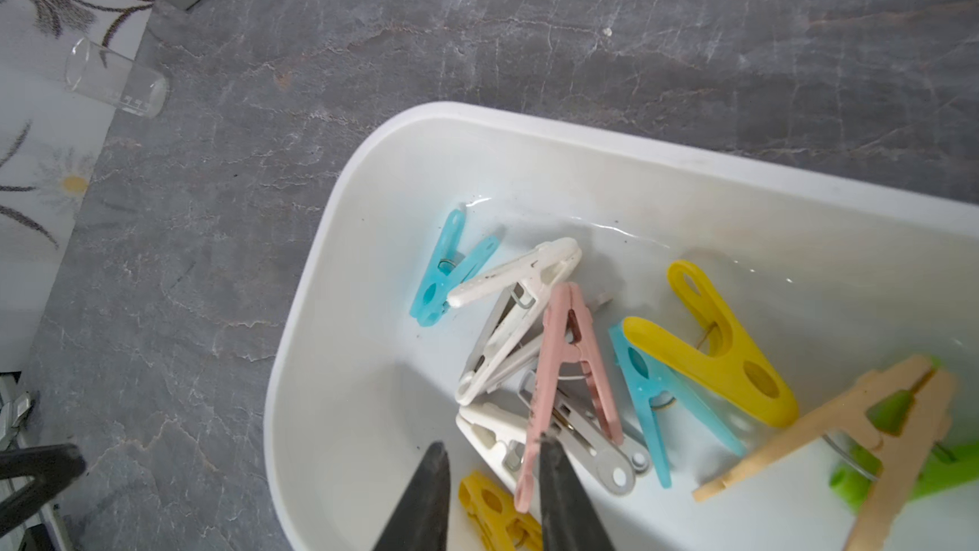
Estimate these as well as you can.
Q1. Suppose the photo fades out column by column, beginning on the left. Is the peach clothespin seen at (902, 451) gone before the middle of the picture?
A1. No

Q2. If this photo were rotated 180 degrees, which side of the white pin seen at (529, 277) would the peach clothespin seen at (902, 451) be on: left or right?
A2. Left

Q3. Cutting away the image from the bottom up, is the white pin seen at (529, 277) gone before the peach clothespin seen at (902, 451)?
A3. No

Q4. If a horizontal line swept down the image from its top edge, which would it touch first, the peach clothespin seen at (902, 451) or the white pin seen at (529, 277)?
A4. The white pin

